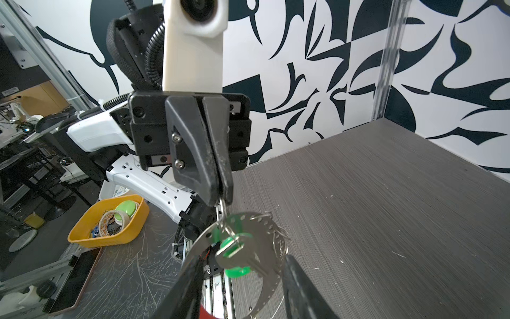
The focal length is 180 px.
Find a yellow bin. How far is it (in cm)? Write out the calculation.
Pixel: (78, 236)
Endpoints: (73, 227), (147, 215)
Size in the image = √((147 − 73)² + (227 − 215)²) = 75 px
Physical size ≈ 25.6 cm
Distance from the camera = focal length × physical size / size in the image = 180 × 25.6 / 75 = 61.4 cm
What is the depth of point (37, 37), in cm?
45.8
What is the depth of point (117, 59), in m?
0.186
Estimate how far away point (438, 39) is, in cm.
51.1
